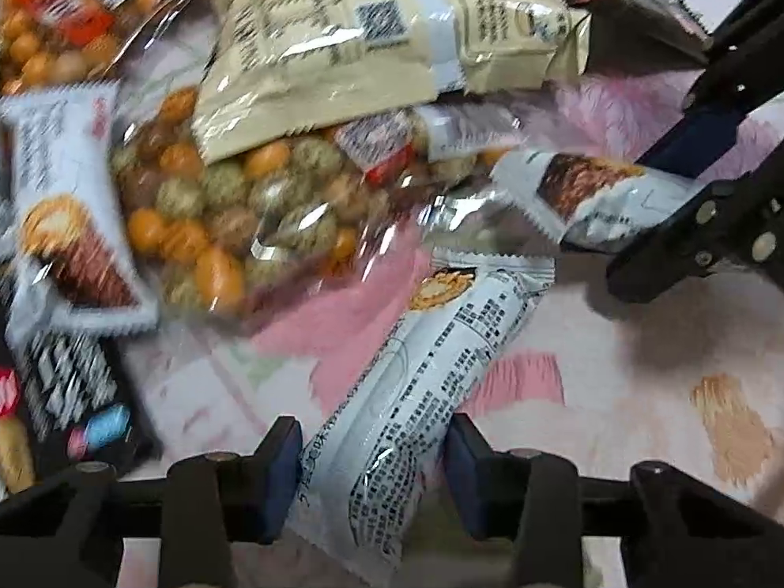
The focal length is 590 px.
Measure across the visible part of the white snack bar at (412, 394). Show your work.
Actual size ≈ 9.4 cm
Edge pixels: (326, 552), (488, 255)
Apparent size = √((488 − 326)² + (552 − 255)²) = 338 px
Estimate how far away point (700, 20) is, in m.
0.265
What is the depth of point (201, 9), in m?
0.250
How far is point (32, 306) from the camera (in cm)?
15.6
